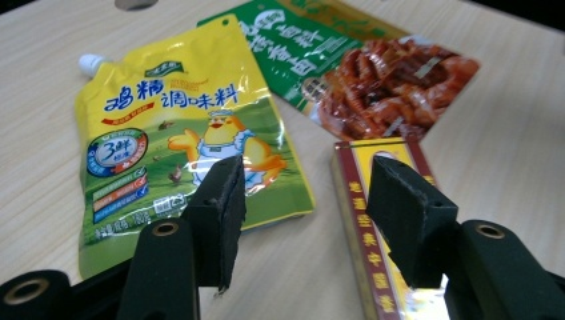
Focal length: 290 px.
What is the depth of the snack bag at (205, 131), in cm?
19.5
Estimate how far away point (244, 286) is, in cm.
16.8
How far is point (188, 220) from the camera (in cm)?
7.0
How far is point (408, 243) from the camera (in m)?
0.08
